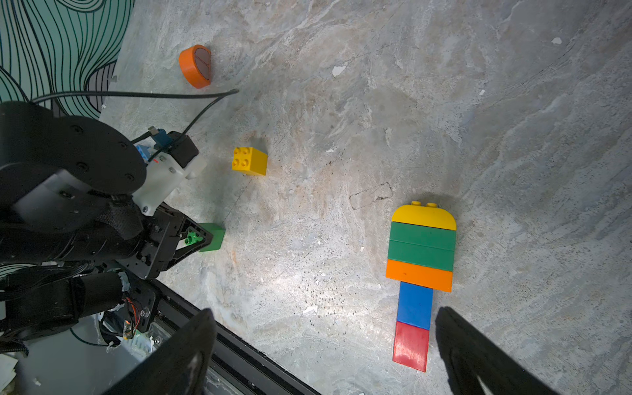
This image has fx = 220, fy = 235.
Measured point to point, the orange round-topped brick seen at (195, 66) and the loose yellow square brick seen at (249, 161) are 21.0 centimetres apart.
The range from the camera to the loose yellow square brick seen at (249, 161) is 31.9 centimetres.
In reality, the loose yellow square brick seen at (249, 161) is 4.9 centimetres wide.
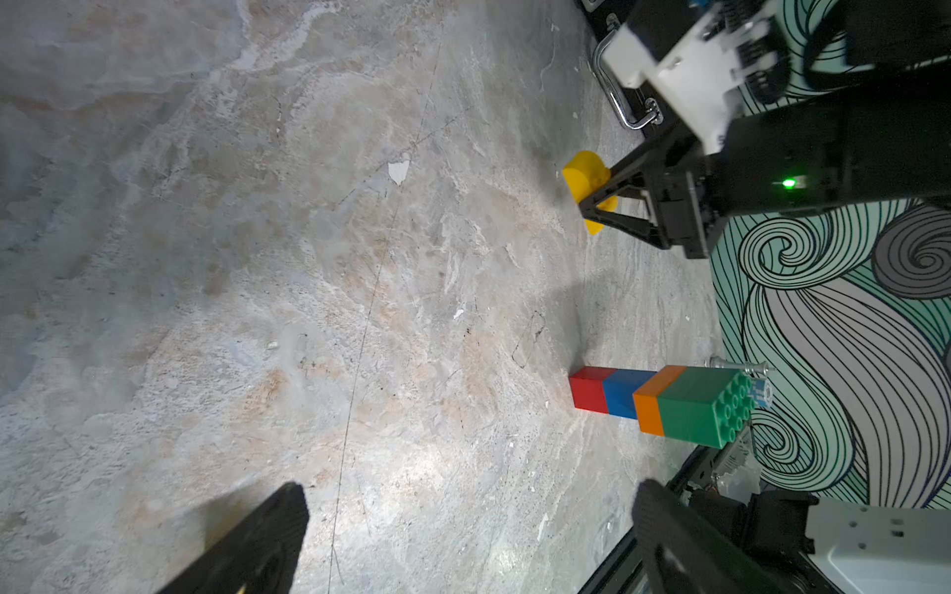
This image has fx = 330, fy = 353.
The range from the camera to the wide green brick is 23.6 centimetres.
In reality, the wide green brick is 6.8 centimetres wide.
